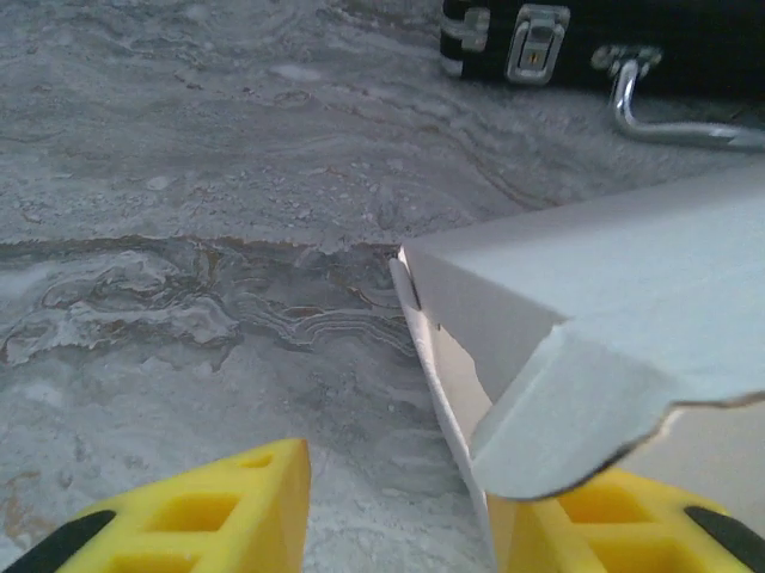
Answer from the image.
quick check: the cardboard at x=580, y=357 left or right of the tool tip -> Right.
